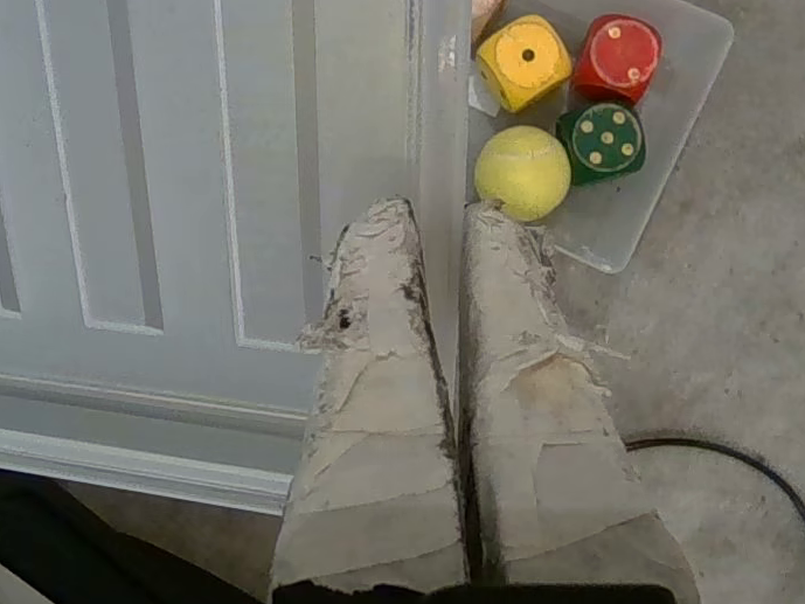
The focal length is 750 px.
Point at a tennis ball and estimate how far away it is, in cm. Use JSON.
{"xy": [521, 172], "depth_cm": 50.0}
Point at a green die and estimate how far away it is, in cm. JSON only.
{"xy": [602, 141], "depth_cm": 50.0}
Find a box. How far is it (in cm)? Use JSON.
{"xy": [673, 141], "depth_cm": 48.0}
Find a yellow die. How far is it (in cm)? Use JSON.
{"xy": [525, 61], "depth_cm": 50.5}
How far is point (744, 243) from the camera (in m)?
0.55
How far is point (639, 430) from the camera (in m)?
0.56
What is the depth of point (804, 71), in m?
0.54
